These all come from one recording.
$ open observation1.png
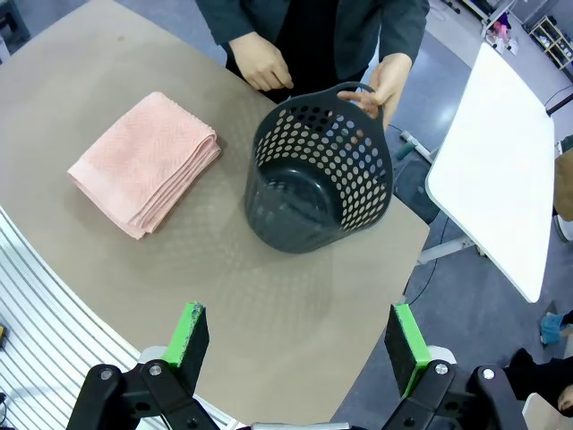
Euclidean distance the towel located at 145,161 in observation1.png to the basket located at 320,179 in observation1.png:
35.8 cm
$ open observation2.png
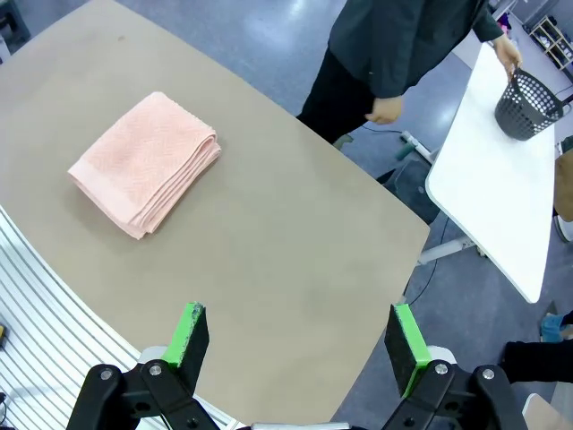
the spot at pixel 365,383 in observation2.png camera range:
147.2 cm
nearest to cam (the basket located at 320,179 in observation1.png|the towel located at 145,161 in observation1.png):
the towel
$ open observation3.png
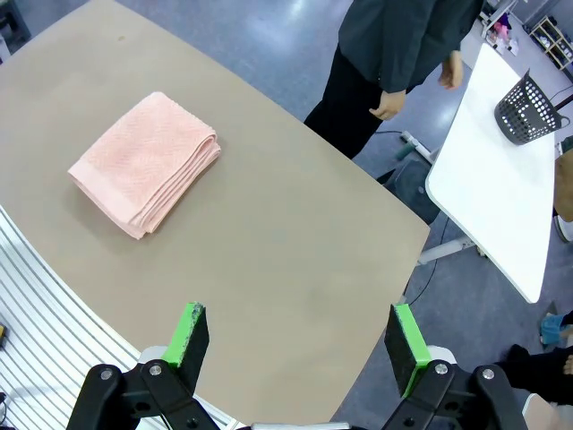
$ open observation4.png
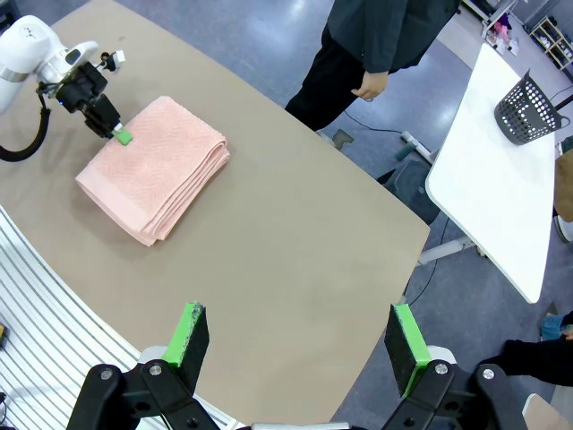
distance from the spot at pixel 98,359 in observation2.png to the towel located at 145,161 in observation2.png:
37.5 cm
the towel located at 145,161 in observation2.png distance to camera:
55.2 cm
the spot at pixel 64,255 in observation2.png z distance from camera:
50.6 cm
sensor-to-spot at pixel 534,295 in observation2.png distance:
82.5 cm
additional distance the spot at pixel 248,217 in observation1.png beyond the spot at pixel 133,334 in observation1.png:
10.1 cm
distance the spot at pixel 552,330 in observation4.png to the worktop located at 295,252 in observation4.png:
248.7 cm
